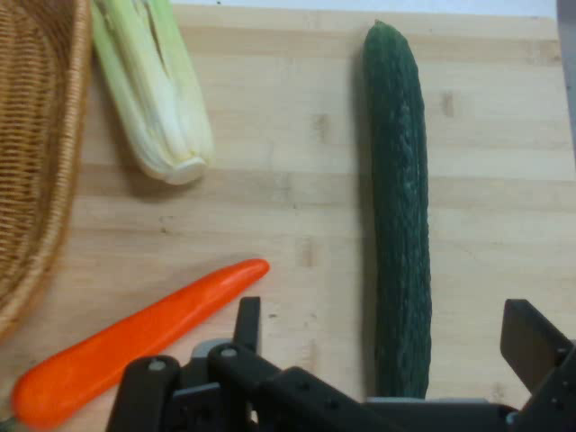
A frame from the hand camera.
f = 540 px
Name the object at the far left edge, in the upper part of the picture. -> It is a brown woven basket.
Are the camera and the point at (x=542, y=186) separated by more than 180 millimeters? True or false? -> true
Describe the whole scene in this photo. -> A carrot, a long dark green cucumber and a bunch of celery lie on a light wooden surface. The edge of a woven basket shows at the left, and black gripper parts stick into view along the bottom and right.
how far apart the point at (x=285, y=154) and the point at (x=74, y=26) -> 163 millimeters
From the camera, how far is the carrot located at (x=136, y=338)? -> 333 millimeters
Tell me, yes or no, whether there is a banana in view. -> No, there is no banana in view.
